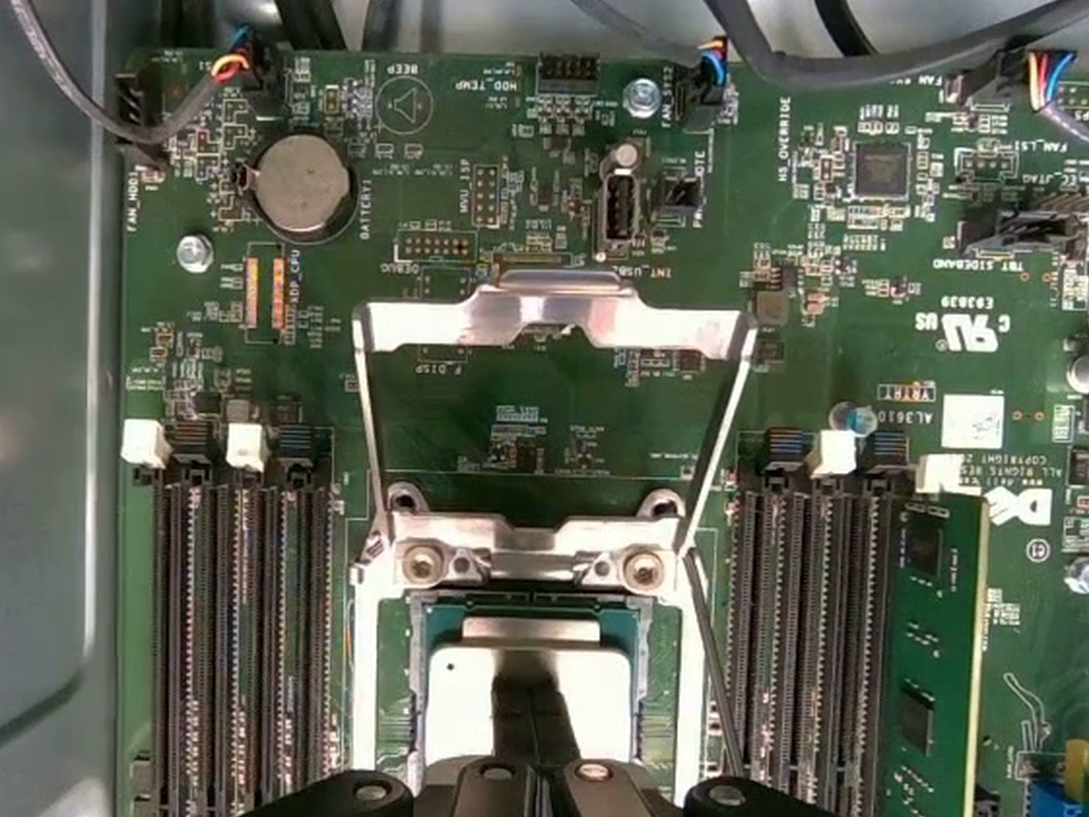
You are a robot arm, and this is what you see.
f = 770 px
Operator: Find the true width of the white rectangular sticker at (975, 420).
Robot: 1.4cm
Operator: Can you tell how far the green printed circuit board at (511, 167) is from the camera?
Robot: 16.7cm
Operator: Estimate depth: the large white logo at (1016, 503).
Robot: 16.9cm
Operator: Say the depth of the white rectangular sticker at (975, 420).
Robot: 16.8cm
